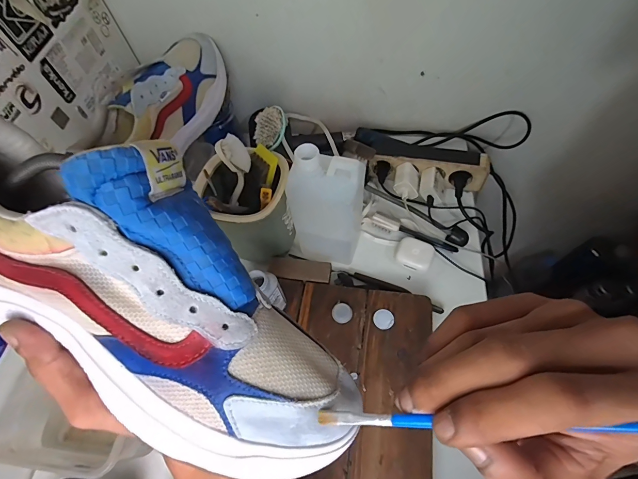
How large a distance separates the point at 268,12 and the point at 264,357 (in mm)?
524

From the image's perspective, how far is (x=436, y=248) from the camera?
0.527 metres

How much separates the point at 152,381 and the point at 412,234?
446mm

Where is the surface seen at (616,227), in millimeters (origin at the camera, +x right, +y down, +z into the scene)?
(819, -33, 912)

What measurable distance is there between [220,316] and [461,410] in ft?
0.389

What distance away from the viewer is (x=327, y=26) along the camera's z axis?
1.667ft

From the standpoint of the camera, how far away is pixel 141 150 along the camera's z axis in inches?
6.06

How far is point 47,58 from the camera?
16.57 inches

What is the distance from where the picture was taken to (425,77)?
56.9 centimetres

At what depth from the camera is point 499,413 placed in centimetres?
12.4

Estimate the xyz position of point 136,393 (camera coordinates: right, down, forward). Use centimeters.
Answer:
(-9.6, 8.0, 17.4)

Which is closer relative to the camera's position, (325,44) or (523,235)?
(325,44)

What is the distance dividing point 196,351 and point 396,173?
483mm

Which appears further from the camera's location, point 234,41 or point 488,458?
point 234,41

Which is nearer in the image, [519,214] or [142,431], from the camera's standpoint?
[142,431]

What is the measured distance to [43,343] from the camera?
187mm

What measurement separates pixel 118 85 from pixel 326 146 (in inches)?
13.11

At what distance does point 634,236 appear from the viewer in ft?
2.896

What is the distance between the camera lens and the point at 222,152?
386 millimetres

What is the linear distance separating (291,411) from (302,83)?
1.840 feet

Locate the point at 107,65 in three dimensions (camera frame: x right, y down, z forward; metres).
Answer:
(-0.333, -0.274, 0.523)

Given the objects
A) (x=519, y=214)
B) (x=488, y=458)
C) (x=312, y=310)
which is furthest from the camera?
(x=519, y=214)

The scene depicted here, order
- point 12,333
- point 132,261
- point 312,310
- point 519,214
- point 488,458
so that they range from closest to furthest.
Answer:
point 488,458, point 132,261, point 12,333, point 312,310, point 519,214
